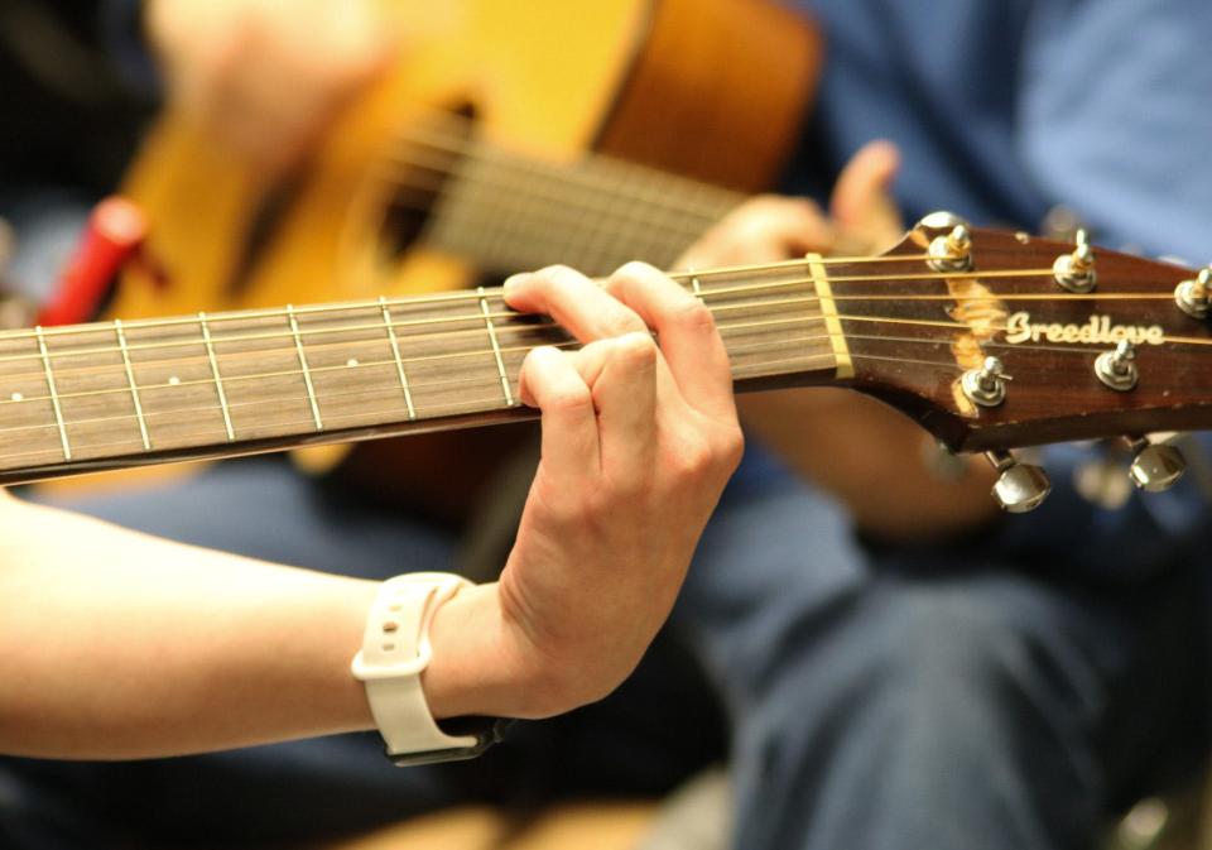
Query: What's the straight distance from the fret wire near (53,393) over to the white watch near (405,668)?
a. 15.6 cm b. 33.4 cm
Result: a
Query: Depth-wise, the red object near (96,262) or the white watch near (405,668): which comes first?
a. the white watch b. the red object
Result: a
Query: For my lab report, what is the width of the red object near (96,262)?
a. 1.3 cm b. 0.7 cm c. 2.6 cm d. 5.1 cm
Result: c
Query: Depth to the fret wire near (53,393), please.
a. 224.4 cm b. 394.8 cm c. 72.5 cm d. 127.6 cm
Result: c
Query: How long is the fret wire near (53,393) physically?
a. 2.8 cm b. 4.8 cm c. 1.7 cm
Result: b
